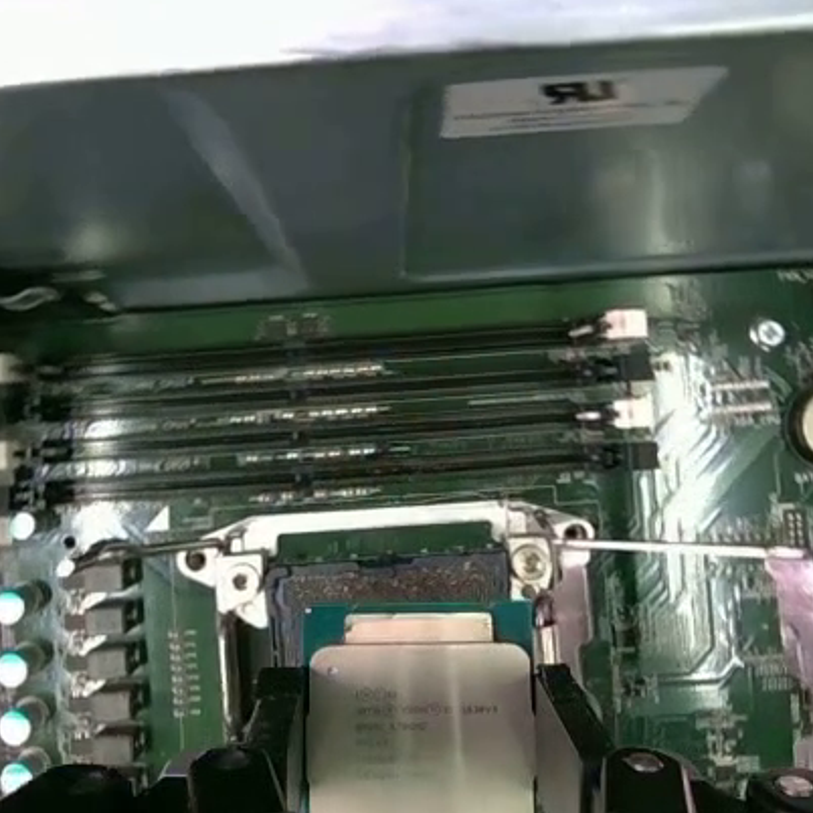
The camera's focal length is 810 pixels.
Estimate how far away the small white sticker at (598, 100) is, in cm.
9.3
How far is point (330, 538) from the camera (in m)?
0.20
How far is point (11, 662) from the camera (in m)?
0.19
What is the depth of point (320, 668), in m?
0.15
